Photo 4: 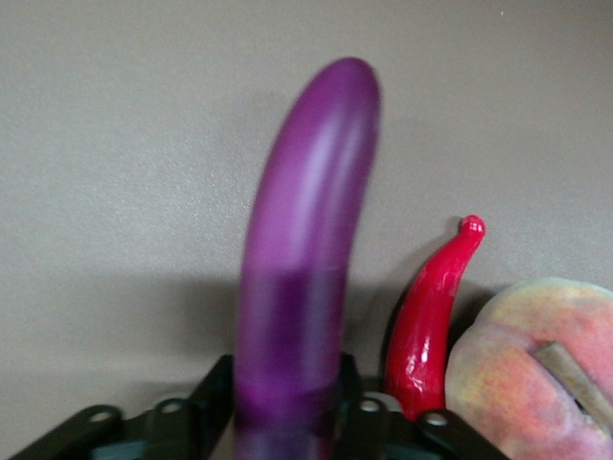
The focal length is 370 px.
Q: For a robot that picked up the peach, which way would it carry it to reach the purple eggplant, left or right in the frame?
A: left
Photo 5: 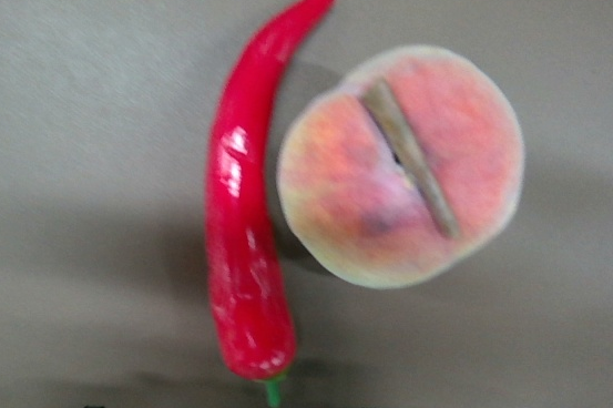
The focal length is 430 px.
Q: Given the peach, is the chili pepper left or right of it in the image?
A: left
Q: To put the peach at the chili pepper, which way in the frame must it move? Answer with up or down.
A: down
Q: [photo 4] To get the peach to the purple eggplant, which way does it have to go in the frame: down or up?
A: up
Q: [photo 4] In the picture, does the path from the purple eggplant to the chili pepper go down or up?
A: down
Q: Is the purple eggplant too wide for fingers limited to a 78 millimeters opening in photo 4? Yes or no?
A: No
